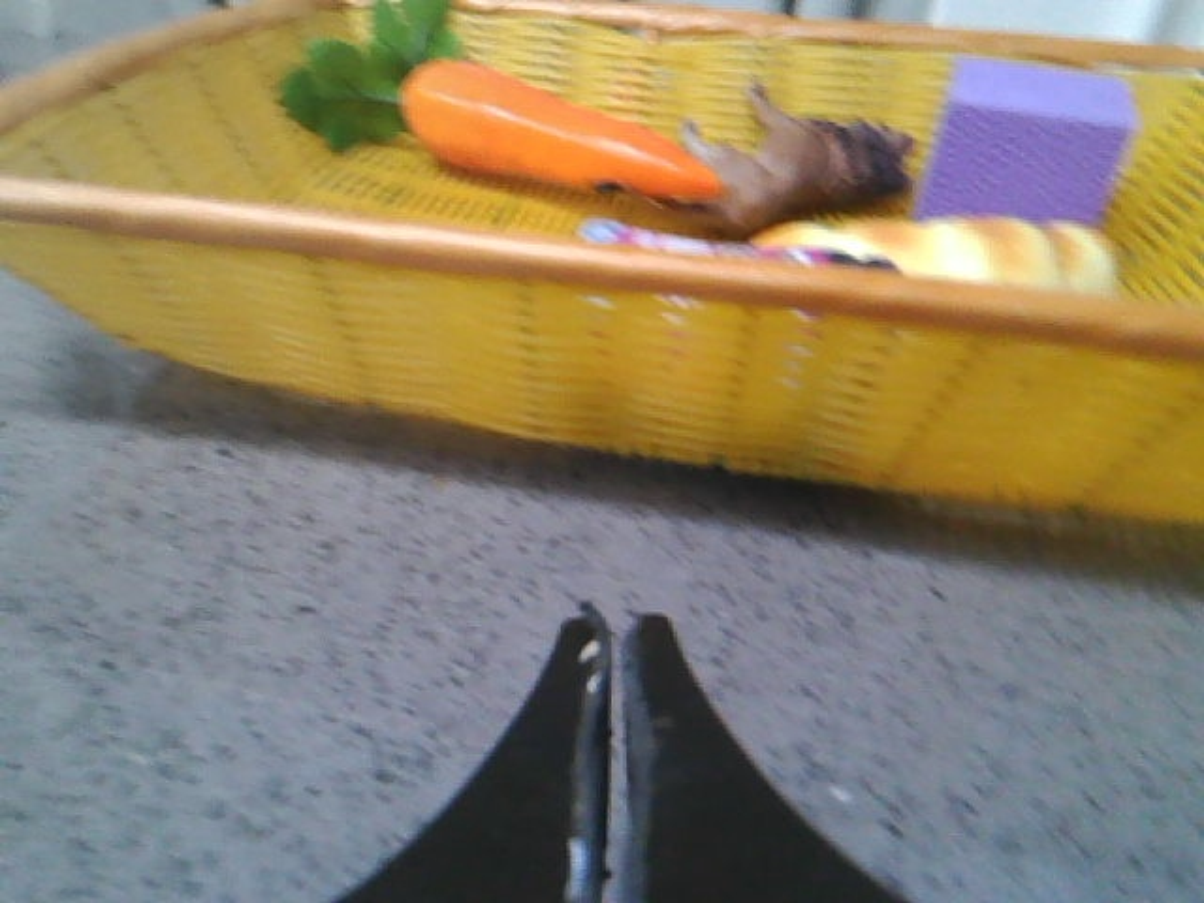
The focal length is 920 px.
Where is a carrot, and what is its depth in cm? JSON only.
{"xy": [544, 130], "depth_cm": 35.9}
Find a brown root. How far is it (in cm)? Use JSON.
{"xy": [809, 172], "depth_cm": 36.8}
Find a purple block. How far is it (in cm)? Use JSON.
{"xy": [1024, 142], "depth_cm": 32.3}
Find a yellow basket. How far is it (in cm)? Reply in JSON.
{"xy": [563, 348], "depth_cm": 19.8}
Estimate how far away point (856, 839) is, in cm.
15.8
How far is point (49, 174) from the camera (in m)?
0.258
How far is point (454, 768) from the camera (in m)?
0.163
